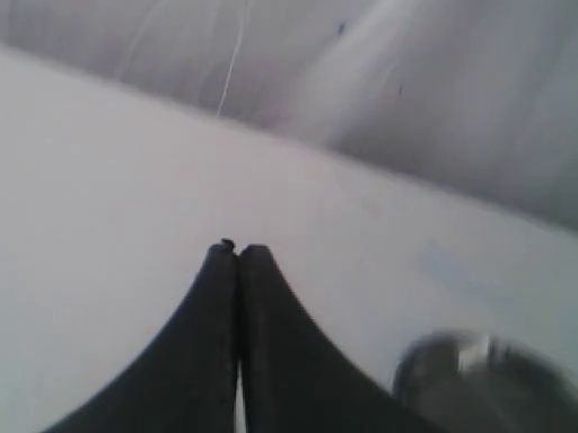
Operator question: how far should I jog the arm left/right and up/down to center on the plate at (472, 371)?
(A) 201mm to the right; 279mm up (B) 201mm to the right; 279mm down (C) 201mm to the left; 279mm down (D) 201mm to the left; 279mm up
B

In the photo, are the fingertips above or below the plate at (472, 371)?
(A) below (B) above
B

